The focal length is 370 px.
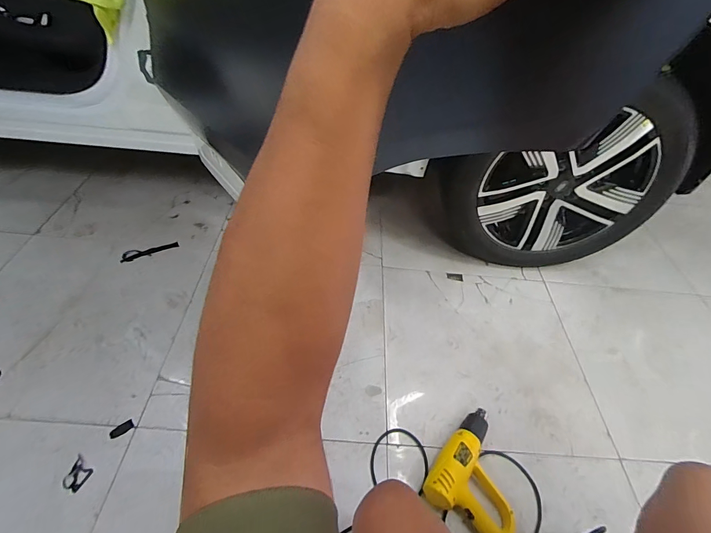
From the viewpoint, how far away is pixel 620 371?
1.147m

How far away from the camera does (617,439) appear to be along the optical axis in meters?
0.999

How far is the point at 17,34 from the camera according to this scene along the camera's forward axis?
1068 mm

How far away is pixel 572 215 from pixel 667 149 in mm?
297

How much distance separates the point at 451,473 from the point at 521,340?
20.76 inches

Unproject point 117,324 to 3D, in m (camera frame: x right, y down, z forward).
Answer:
(-0.696, 0.171, 1.071)

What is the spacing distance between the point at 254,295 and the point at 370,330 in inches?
38.80

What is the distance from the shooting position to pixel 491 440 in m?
0.946

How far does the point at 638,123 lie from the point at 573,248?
47.0 cm

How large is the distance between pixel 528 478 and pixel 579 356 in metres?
0.447

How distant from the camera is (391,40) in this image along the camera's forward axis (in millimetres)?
143

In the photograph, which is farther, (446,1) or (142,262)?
(142,262)

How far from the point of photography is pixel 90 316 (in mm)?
1148

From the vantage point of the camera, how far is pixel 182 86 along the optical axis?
0.781 metres

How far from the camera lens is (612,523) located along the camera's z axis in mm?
834

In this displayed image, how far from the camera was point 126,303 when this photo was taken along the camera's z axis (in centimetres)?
112.1

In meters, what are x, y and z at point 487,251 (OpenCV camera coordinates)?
(0.488, -0.057, 1.355)

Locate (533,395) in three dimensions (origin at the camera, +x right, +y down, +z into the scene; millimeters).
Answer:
(513, 370, 1050)

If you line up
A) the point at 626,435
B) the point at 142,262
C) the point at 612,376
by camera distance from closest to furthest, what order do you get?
the point at 626,435 → the point at 612,376 → the point at 142,262

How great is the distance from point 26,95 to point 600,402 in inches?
77.17

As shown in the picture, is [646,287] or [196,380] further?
[646,287]

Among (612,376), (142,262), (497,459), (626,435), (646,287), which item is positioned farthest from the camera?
(646,287)

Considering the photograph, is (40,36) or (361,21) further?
(40,36)
